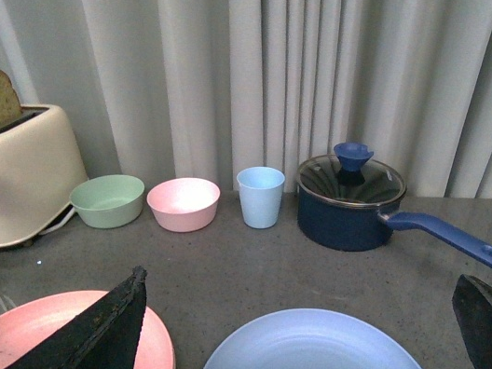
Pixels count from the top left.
Seen from the wrist camera, the light blue plate at 296,364 is offset from the fingertips by 2.3 cm to the right.
Seen from the wrist camera, the long handle at 486,253 is offset from the fingertips by 24.0 cm to the right.
For the arm to point straight at the light blue plate at 296,364, its up/down shift in the gripper's own frame is 27.1 cm down.
Along the gripper's pointing direction, the light blue plate at 296,364 lies ahead of the fingertips by 17.3 cm.
